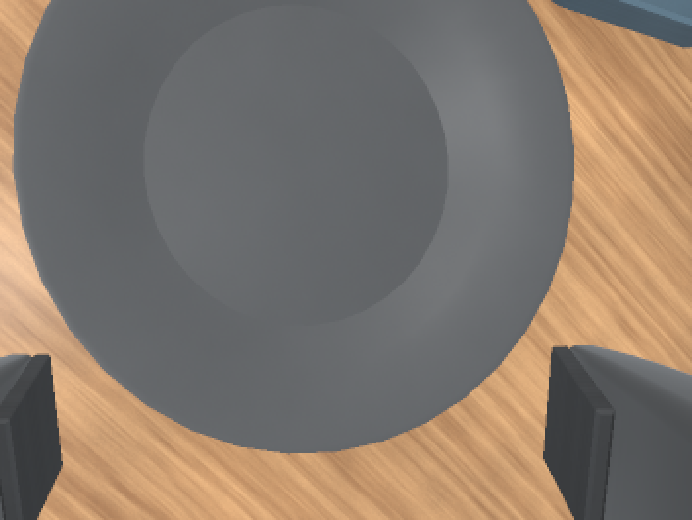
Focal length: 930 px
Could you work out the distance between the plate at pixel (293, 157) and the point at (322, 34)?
48 mm.
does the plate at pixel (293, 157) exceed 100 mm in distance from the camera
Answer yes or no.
Yes.
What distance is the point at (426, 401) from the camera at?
350 mm.
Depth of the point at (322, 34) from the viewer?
354 mm.
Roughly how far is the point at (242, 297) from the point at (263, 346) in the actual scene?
20 mm.
